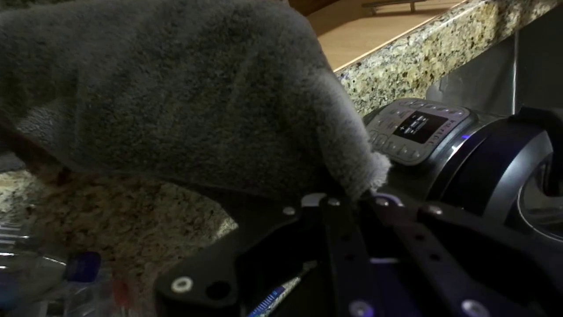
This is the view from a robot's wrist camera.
Is the plus-like sign at pixel (402, 128) more in the foreground than the surface at (60, 180)?
No
What margin of depth does the surface at (486, 91) have over the display at pixel (421, 126)? In inches, please.
17.5 in.
For the surface at (499, 72) and the dark appliance at pixel (409, 178), which is farther from the camera?
The surface at (499, 72) sits farther back.
